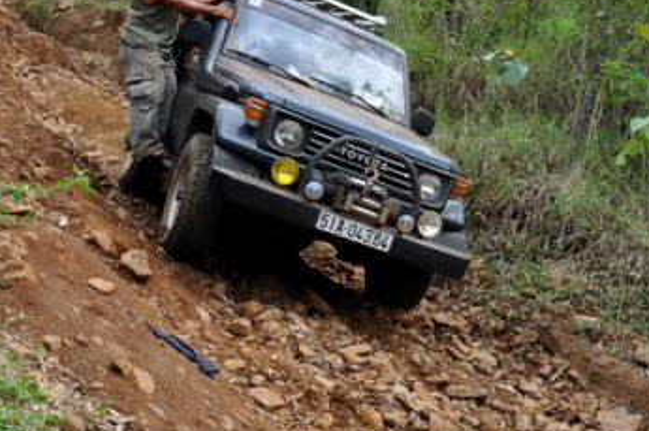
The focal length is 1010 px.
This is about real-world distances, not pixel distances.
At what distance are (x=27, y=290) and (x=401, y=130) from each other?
9.88ft

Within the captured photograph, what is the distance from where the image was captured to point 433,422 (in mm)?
4919

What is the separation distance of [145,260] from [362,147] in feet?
4.42

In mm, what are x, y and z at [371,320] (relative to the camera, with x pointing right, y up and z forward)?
(298, -661, 6318)

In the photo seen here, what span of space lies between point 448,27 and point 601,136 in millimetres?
2400

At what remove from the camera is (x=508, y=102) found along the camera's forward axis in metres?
9.27

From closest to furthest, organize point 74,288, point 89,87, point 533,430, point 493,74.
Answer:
point 74,288, point 533,430, point 493,74, point 89,87

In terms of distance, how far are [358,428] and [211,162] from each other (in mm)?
1689

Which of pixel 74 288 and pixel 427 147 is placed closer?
pixel 74 288

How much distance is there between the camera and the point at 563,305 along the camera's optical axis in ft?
23.1

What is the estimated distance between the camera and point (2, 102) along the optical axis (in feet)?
27.2

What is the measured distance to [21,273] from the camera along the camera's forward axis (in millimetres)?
4190

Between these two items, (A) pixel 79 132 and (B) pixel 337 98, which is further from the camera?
(A) pixel 79 132

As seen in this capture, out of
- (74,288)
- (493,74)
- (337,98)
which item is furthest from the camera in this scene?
(493,74)

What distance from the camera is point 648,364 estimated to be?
627 cm

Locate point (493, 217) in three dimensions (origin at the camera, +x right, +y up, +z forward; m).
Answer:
(1.37, -0.02, 8.11)

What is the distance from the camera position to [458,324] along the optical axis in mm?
6798

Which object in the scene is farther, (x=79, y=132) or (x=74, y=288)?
(x=79, y=132)

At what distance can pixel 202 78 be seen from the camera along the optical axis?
6.31m

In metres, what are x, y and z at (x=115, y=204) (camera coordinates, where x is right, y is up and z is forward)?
(-1.37, 0.07, 6.82)

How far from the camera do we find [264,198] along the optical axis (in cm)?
550

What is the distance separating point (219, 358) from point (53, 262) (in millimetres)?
908

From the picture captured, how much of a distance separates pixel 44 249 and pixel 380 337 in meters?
2.21
